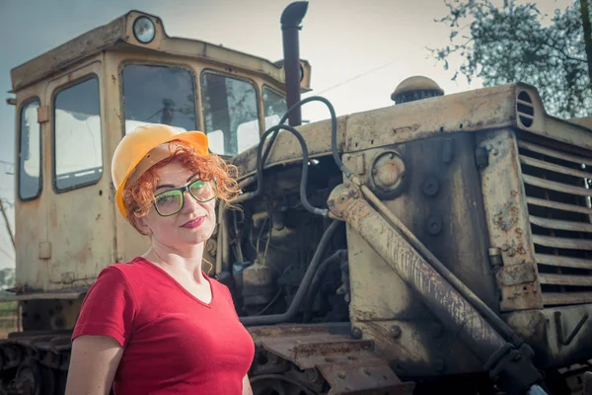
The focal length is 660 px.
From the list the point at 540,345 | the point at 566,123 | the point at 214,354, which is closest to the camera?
the point at 214,354

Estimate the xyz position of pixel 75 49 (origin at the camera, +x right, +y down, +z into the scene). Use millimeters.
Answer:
(-1602, -1072, 4801)

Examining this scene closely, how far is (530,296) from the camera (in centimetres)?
294

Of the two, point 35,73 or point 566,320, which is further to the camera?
point 35,73

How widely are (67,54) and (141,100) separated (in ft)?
2.34

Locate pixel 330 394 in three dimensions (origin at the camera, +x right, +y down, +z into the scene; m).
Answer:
(0.14, 0.80, 2.69)

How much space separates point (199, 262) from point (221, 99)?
3.68 m

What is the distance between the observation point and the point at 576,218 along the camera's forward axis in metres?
3.61

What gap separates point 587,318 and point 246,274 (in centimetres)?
190

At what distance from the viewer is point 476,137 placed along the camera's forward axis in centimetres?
316

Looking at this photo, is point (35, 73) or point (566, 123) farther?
point (35, 73)

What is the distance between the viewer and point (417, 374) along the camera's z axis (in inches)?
122

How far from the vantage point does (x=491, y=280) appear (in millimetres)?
3023

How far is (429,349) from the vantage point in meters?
3.09

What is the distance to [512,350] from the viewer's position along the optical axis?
110 inches

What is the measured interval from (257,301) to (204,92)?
175 centimetres

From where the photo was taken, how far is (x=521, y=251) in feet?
9.77

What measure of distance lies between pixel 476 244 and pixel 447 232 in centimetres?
15

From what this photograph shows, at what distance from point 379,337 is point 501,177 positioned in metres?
0.97

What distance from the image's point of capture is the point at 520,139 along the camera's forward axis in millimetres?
3209

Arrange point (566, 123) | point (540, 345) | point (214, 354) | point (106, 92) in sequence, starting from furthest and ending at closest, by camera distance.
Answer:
point (106, 92), point (566, 123), point (540, 345), point (214, 354)

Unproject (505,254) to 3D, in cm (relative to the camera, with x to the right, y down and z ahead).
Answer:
(95, 26, 300)

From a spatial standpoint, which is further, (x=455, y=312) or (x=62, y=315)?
(x=62, y=315)
